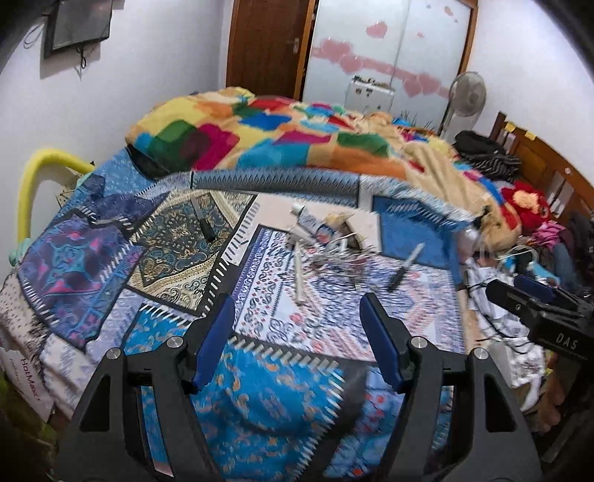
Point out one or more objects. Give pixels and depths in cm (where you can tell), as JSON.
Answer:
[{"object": "colourful quilt", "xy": [282, 141], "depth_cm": 53.4}, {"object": "fan", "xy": [466, 95], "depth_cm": 110.3}, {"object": "white stick", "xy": [298, 276], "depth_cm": 28.6}, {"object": "white bag", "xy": [26, 375]}, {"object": "yellow foam tube", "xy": [28, 178]}]

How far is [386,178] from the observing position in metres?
0.455

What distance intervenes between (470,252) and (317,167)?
15.42 inches

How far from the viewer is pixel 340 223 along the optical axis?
33.4 centimetres

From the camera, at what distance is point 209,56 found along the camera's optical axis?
5.652ft

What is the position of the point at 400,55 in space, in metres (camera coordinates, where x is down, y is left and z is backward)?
(-1.636, -0.923, -1.380)

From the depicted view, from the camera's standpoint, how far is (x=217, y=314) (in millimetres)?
92

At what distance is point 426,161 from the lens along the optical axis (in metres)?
0.587

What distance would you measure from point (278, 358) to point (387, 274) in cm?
18.9

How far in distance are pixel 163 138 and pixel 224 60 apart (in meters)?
2.391

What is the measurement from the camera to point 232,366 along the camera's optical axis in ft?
0.643

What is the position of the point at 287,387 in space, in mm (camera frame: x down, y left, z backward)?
(147, 9, -190)

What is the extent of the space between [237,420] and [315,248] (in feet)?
0.808

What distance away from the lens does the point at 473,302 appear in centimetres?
37.3

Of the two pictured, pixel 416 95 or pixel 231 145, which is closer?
pixel 231 145

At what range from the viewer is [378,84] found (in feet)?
4.599

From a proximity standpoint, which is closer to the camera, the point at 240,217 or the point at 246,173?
the point at 240,217

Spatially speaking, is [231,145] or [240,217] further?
[231,145]
